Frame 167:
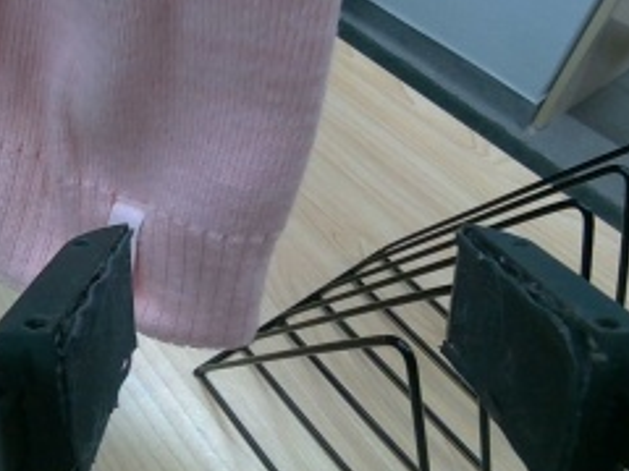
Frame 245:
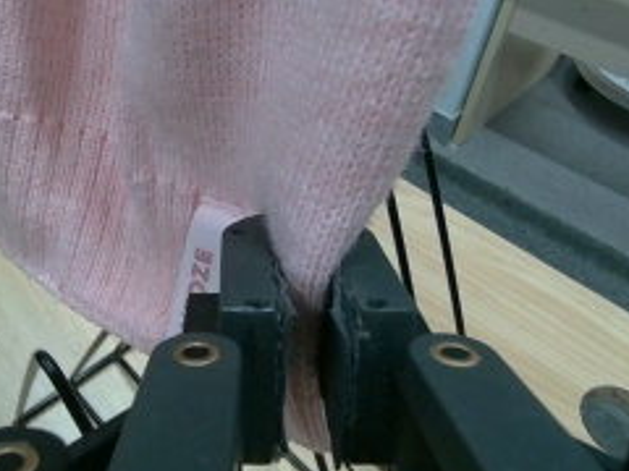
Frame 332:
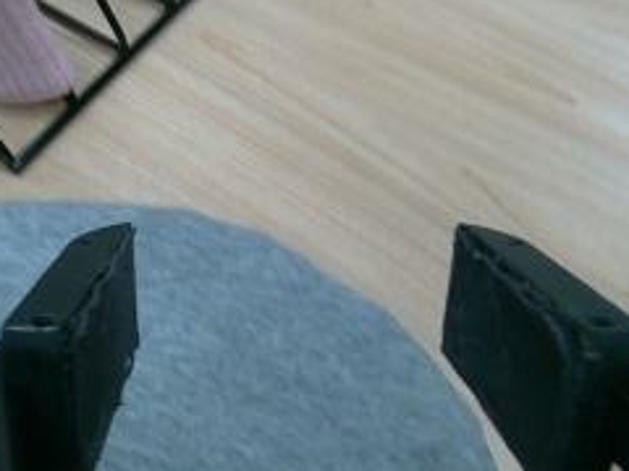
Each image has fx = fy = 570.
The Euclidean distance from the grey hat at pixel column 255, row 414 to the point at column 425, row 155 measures 11.5 centimetres.
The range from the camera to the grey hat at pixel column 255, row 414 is 16.3 centimetres.
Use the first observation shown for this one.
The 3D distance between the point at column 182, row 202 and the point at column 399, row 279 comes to 26.3 centimetres.
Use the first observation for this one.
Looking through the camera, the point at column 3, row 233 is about 15.1 centimetres away.
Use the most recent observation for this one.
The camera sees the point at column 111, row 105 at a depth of 20.7 centimetres.
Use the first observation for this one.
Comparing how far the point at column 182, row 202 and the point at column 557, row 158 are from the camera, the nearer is the point at column 182, row 202.
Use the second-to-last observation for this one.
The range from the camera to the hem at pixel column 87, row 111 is 13.6 centimetres.
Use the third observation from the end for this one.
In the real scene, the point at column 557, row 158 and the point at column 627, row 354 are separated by 151.8 centimetres, point to point.
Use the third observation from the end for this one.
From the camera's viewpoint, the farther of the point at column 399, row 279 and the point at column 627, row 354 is the point at column 399, row 279.
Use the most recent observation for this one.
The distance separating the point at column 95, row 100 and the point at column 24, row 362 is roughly 16.5 centimetres.
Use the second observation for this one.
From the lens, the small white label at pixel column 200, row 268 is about 13.3 centimetres away.
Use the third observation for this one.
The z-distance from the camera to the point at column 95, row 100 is 20.7 centimetres.
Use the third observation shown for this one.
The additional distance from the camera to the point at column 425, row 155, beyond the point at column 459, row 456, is 5.5 centimetres.
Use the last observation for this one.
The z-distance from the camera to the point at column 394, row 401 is 17.0 centimetres.
